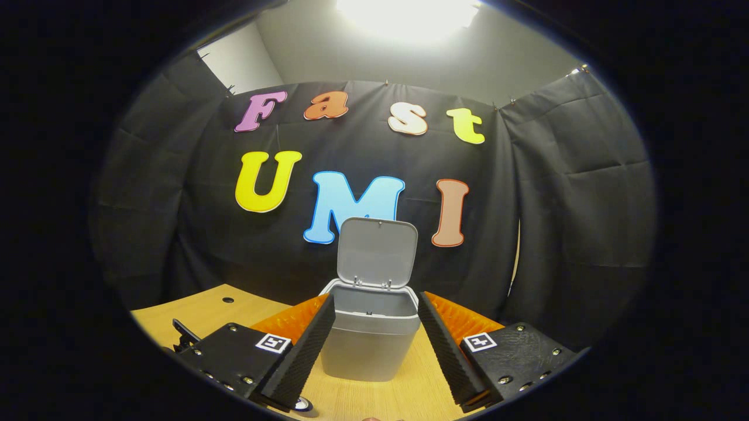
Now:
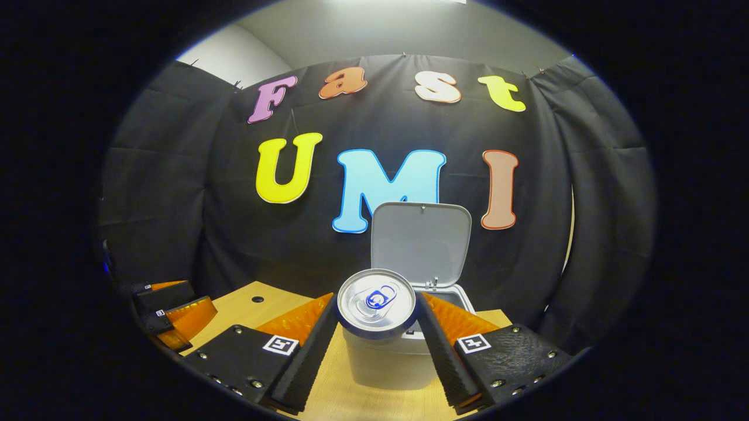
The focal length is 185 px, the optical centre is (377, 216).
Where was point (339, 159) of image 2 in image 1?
[314, 178]
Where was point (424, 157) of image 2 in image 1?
[386, 183]
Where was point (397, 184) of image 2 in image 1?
[361, 204]
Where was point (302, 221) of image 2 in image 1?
[275, 230]
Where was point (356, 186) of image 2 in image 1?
[326, 203]
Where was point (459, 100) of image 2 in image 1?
[425, 132]
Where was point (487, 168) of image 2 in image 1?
[439, 194]
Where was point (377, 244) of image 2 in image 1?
[342, 253]
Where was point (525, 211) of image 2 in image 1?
[472, 232]
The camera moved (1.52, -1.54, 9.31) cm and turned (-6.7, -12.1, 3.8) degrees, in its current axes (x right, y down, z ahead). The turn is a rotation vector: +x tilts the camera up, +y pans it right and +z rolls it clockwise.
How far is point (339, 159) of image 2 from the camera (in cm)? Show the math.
Match in image 1: (314, 178)
Lens distortion: too large to triangulate
Depth ≈ 56.0 cm
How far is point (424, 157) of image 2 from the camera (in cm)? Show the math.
Match in image 1: (386, 183)
Lens distortion: too large to triangulate
Depth ≈ 52.3 cm
